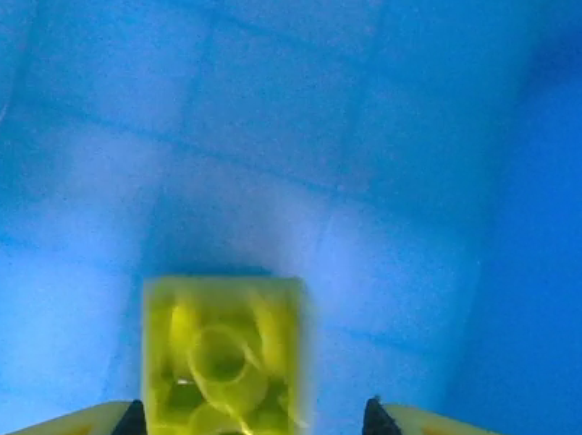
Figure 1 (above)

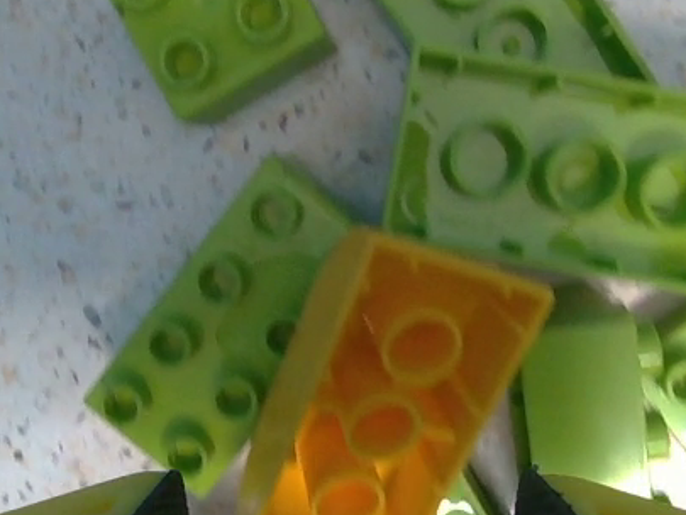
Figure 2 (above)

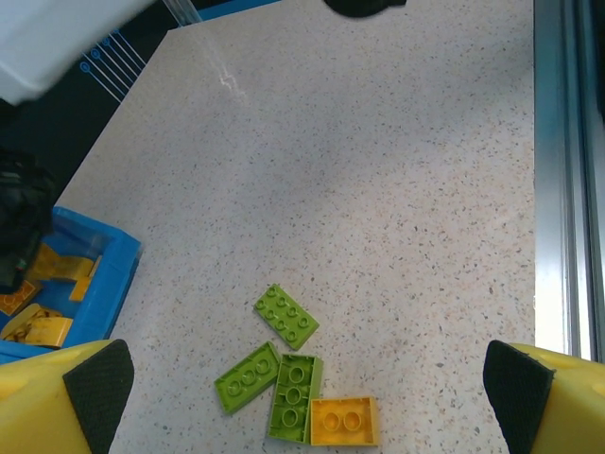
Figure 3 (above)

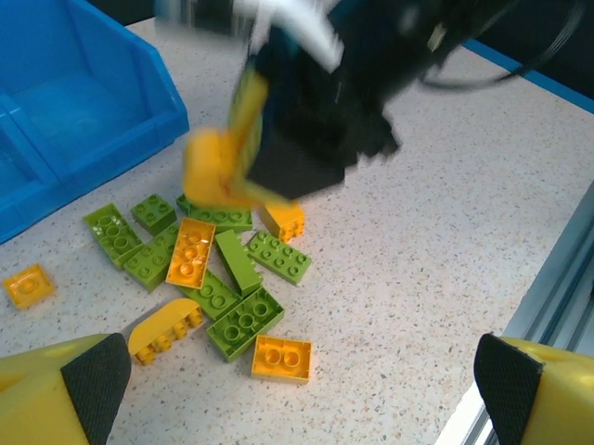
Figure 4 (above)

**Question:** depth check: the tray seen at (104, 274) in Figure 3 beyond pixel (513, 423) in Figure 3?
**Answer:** Yep

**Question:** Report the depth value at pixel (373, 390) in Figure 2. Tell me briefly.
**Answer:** Pixel (373, 390) in Figure 2 is at a depth of 106 mm.

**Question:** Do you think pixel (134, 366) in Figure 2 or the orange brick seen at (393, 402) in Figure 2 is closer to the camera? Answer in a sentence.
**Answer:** Comparing pixel (134, 366) in Figure 2 and the orange brick seen at (393, 402) in Figure 2, the smaller distance from the camera belongs to the orange brick seen at (393, 402) in Figure 2.

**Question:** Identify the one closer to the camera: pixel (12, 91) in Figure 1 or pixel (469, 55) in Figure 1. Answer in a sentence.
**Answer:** In the comparison between pixel (12, 91) in Figure 1 and pixel (469, 55) in Figure 1, the closer to the camera is pixel (12, 91) in Figure 1.

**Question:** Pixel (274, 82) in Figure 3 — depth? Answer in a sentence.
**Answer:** From the lens, pixel (274, 82) in Figure 3 is about 560 mm away.

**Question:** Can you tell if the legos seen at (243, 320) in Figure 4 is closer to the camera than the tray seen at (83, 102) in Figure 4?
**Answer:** Yep

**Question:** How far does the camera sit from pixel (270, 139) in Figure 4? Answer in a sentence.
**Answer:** From the lens, pixel (270, 139) in Figure 4 is about 174 mm away.

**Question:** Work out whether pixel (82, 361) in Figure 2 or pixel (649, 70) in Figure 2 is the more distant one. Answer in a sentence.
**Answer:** Out of pixel (82, 361) in Figure 2 and pixel (649, 70) in Figure 2, the one further from the camera is pixel (82, 361) in Figure 2.

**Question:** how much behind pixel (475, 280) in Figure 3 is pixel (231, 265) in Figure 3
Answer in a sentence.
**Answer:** Relative to pixel (475, 280) in Figure 3, pixel (231, 265) in Figure 3 is further back by 108 mm.

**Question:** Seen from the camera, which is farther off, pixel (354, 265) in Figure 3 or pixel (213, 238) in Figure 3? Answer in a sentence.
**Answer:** Between pixel (354, 265) in Figure 3 and pixel (213, 238) in Figure 3, the object deeper in the scene is pixel (213, 238) in Figure 3.

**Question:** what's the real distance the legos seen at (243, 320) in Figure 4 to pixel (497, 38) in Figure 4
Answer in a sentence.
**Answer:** A string stretched from the legos seen at (243, 320) in Figure 4 to pixel (497, 38) in Figure 4 would measure 724 mm.

